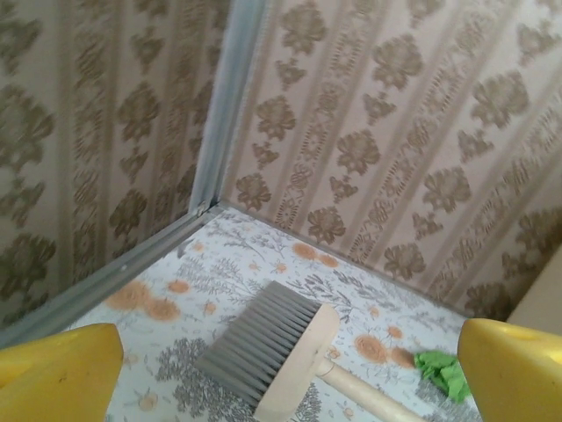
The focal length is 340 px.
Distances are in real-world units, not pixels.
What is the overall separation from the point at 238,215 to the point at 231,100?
0.184 m

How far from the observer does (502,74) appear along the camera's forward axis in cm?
43.4

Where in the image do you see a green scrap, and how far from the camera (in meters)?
(443, 372), 0.372 meters

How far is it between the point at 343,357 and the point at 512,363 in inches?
13.07

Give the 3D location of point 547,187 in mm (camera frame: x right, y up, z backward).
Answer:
(359, 32, -460)

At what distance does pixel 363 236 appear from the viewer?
1.877 ft

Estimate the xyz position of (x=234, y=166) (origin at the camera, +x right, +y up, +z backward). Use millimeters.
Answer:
(-88, 79, -605)

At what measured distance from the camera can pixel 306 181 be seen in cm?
57.1

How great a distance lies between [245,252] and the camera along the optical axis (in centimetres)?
48.6

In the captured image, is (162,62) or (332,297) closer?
(162,62)

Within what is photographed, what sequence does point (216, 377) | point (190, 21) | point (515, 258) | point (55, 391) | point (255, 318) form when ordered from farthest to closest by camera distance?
point (515, 258) > point (190, 21) > point (255, 318) > point (216, 377) > point (55, 391)

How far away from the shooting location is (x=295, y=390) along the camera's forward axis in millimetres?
301

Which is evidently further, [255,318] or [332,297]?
[332,297]

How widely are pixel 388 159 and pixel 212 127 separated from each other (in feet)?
0.922

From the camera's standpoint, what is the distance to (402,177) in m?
0.519

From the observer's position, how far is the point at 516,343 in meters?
0.075

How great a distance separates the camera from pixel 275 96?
538mm

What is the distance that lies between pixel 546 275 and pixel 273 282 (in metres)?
0.335
